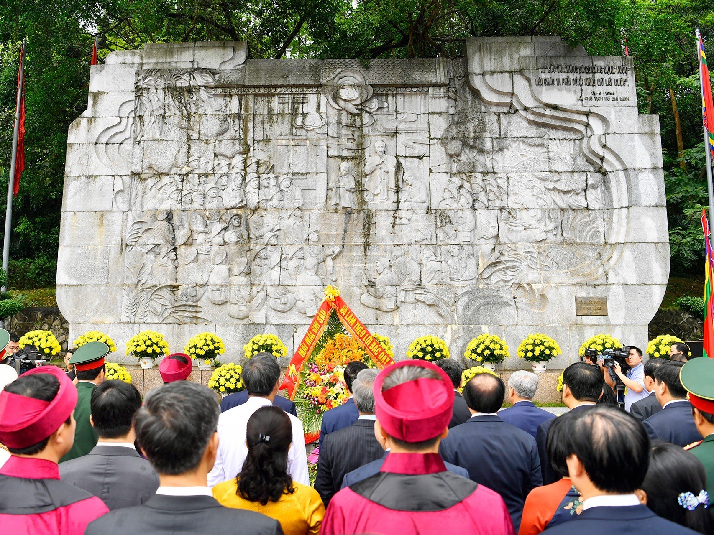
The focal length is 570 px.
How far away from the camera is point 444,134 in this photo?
11.0m

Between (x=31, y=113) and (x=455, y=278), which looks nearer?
(x=455, y=278)

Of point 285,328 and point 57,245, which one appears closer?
point 285,328

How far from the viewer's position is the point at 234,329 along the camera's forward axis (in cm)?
1051

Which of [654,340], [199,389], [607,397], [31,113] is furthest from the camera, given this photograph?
[31,113]

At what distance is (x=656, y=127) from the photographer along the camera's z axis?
10.9 metres

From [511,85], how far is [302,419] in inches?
314

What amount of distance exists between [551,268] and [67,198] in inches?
367

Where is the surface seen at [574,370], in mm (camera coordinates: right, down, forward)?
(1422, 676, 3734)

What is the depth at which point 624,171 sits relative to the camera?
10.8 m

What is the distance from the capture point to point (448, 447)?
11.2 ft

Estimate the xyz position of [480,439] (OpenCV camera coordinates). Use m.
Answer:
(0.73, 1.01, 3.35)

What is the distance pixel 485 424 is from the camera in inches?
135

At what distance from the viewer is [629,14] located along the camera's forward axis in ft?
37.6

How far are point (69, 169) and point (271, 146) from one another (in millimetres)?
3938

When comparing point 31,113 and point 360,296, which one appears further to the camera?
point 31,113

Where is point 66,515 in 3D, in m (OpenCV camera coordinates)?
(-1.10, 0.94, 2.14)

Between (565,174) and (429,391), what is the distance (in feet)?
32.1

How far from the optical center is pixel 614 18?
1057 centimetres

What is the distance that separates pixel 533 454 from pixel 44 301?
1448cm

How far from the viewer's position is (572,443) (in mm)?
2032

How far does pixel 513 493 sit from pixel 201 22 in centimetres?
1212

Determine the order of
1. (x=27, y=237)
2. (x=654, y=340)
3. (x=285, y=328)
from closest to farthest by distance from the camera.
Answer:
1. (x=654, y=340)
2. (x=285, y=328)
3. (x=27, y=237)
